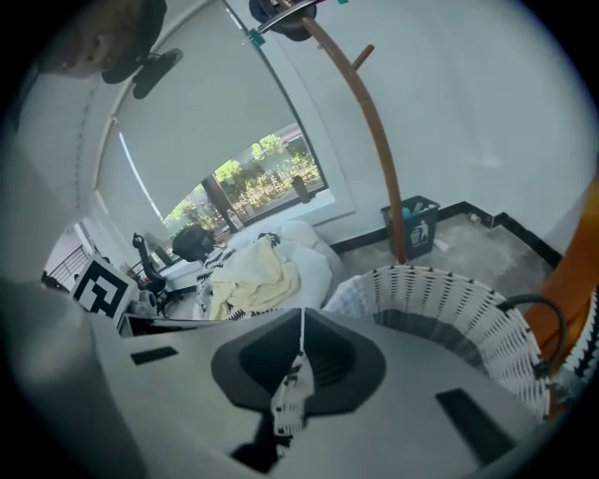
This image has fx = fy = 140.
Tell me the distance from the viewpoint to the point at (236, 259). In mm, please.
about 612 mm

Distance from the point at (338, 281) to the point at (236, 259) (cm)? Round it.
about 45 cm

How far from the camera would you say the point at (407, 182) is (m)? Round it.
about 0.66 m

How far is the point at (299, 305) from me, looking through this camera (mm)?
about 433 mm

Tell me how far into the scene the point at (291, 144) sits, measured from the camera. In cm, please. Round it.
about 90 cm

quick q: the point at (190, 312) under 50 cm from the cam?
nope

